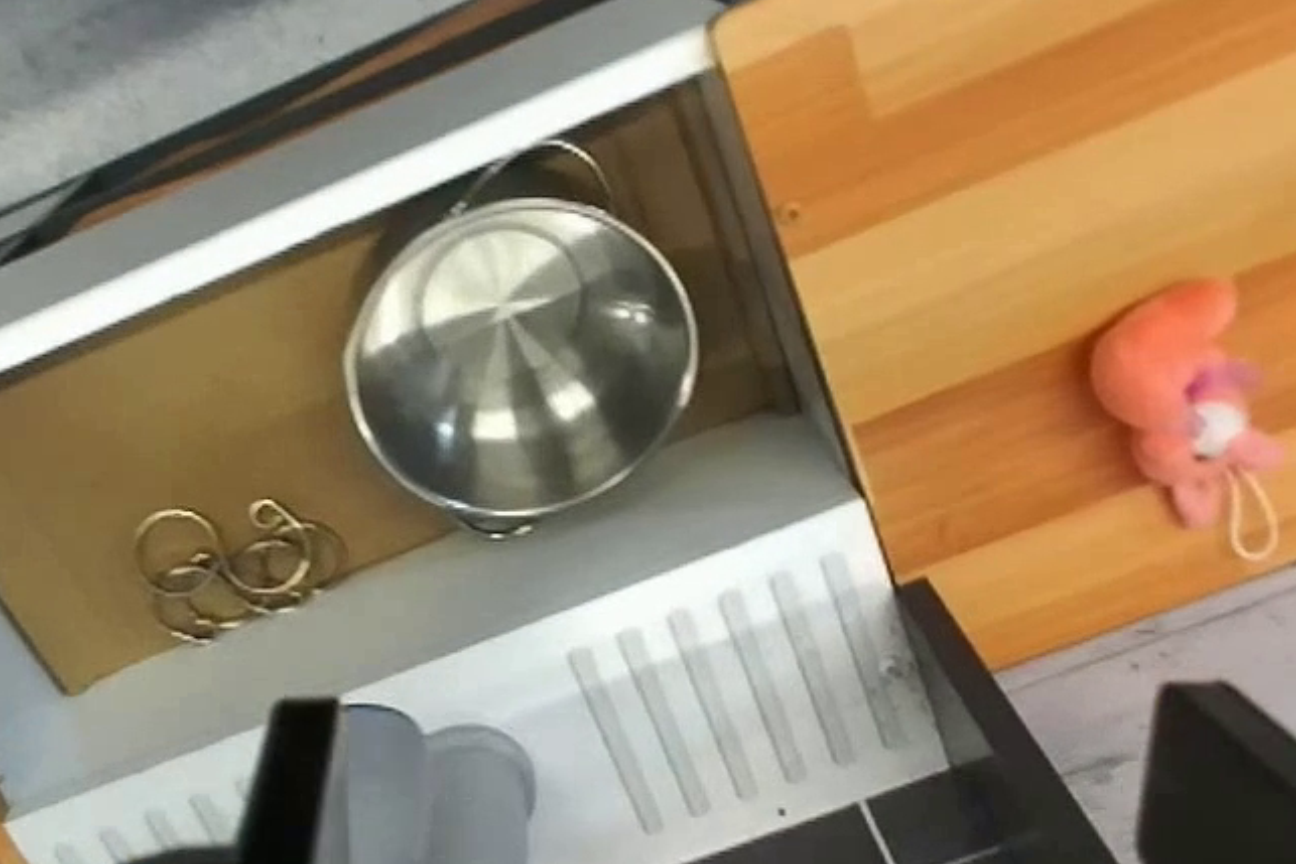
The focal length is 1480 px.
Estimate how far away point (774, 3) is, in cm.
41.9
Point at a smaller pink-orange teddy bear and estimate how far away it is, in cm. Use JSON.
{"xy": [1168, 365], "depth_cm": 44.6}
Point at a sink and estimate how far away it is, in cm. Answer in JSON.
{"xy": [347, 667], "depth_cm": 53.1}
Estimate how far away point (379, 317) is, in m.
0.51
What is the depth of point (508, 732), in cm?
52.4
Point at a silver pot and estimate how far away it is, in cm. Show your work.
Location: (523, 365)
Opposite edges: (397, 481), (641, 237)
Apparent span = √((641 − 397)² + (481 − 237)²) = 345 px
True span ≈ 11.8 cm
Depth = focal length × true span / apparent span = 1480 × 11.8 / 345 = 50.6 cm
